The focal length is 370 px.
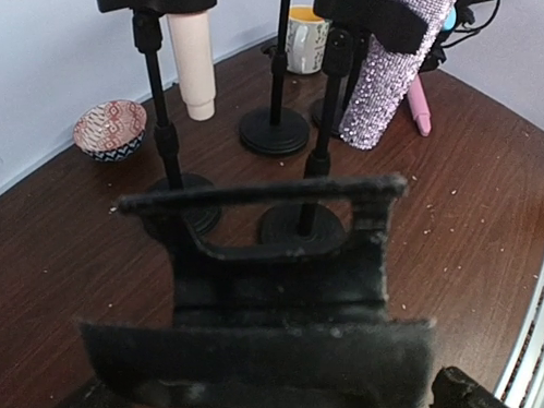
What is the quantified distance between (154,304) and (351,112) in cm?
29.5

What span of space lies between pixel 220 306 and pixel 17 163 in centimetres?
61.3

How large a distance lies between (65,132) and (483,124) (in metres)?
0.79

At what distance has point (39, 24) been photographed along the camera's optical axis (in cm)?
42.2

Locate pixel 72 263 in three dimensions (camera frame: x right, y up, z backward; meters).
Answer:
(-0.255, -0.076, -0.419)

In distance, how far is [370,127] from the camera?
28.5 cm

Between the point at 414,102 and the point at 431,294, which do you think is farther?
the point at 414,102

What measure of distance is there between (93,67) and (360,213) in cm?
61.6

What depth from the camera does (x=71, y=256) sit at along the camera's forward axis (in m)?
0.42

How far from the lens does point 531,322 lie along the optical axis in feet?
1.28

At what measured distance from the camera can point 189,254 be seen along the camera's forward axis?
7.1cm

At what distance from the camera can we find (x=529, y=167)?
0.58 meters

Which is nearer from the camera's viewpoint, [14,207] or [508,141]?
[14,207]

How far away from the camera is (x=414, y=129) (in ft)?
2.02

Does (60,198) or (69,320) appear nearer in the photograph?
(69,320)

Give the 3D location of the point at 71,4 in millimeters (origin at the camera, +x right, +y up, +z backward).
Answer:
(-304, 300, -443)

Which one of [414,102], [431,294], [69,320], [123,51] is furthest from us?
[414,102]

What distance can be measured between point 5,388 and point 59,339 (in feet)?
0.31

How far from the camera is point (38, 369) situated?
33.1 cm

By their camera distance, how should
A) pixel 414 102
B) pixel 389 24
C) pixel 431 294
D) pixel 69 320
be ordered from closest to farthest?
pixel 389 24 → pixel 69 320 → pixel 431 294 → pixel 414 102

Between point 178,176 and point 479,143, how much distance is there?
0.54m

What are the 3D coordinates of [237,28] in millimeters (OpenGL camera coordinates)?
(-78, 385, -746)

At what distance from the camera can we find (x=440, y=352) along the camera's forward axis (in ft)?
1.22
